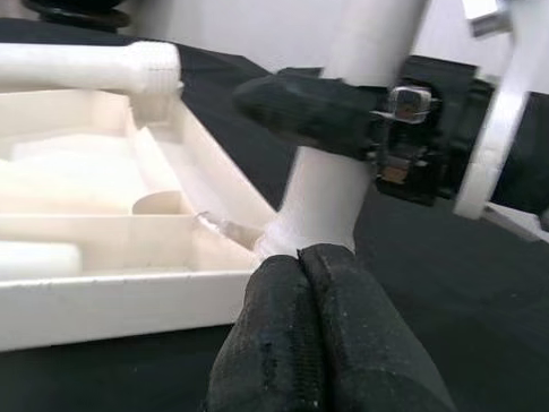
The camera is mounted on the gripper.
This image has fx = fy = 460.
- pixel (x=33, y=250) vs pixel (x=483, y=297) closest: pixel (x=33, y=250)
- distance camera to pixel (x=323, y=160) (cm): 18.6
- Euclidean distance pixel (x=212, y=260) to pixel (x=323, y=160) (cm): 7.5
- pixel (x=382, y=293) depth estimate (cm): 7.8
